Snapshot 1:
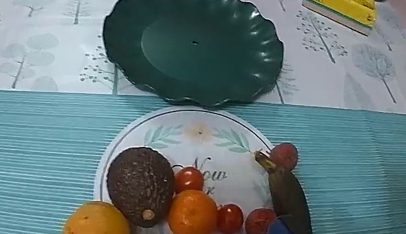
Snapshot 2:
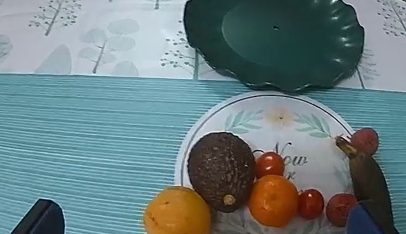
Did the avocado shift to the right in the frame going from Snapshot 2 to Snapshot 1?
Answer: no
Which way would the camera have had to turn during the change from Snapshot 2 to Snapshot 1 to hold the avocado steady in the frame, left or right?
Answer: left
